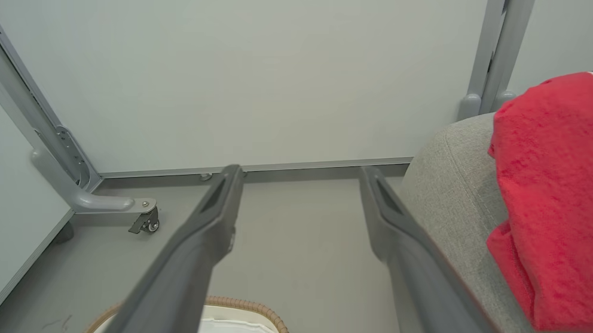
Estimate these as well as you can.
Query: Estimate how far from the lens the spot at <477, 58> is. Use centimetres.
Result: Maybe 55.8 centimetres.
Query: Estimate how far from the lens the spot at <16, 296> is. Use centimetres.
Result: Maybe 62.9 centimetres.
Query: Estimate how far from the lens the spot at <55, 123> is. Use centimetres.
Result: Maybe 70.2 centimetres.
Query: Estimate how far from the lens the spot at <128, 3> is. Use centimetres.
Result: Maybe 52.3 centimetres.
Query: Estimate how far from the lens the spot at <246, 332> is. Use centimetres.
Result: Maybe 42.2 centimetres.
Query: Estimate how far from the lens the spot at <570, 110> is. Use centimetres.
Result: Maybe 19.1 centimetres.
